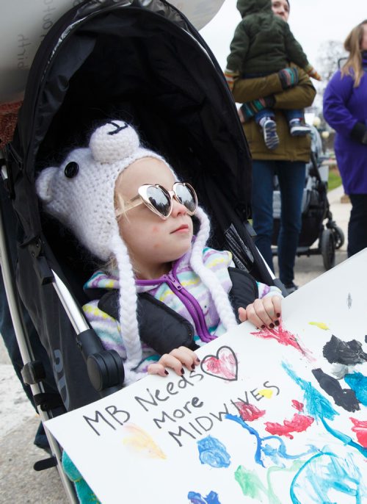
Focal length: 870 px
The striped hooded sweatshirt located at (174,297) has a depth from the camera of 44.6 inches.
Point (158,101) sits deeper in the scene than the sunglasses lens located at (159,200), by 7.7 inches.
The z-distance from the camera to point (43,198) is 46.0 inches.
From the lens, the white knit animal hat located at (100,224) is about 44.7 inches away.
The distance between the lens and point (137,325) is 42.5 inches.
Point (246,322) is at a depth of 40.9 inches.
